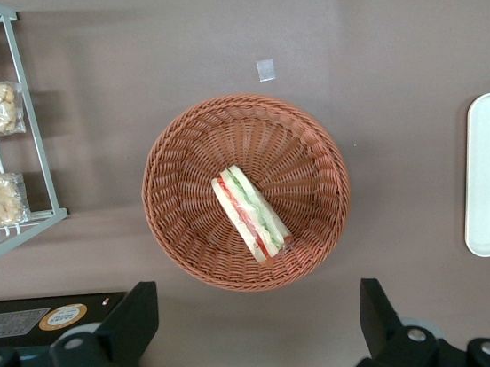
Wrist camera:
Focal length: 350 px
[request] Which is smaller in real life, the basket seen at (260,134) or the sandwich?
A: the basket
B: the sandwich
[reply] B
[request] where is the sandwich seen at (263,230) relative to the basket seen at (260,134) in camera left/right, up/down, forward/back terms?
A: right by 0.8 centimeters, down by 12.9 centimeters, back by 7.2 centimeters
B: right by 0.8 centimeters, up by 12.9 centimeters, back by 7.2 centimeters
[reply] A
